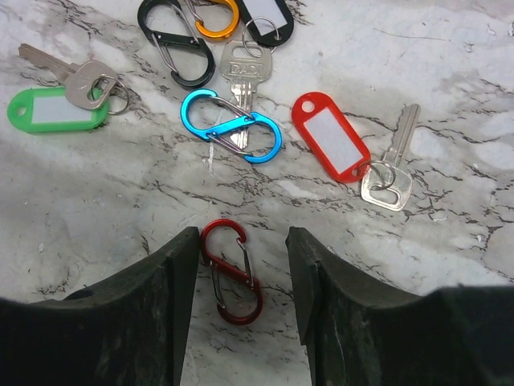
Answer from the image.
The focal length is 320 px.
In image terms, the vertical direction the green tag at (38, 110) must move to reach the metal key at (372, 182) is down.
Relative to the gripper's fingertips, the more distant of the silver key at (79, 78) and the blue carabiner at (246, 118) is the silver key.
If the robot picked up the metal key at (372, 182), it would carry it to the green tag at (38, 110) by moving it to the left in the frame.
